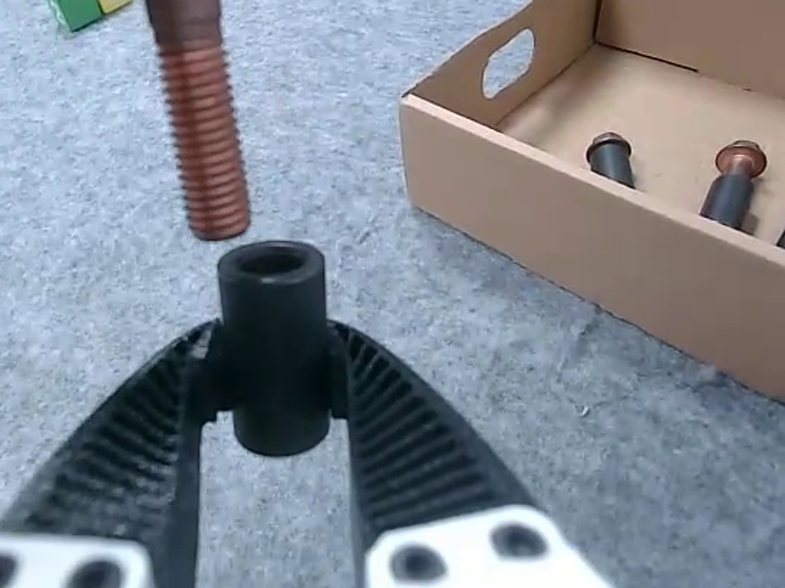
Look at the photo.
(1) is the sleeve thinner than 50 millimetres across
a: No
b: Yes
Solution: b
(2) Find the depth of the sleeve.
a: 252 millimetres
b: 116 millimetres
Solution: b
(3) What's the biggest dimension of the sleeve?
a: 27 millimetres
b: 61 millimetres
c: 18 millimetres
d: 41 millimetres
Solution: d
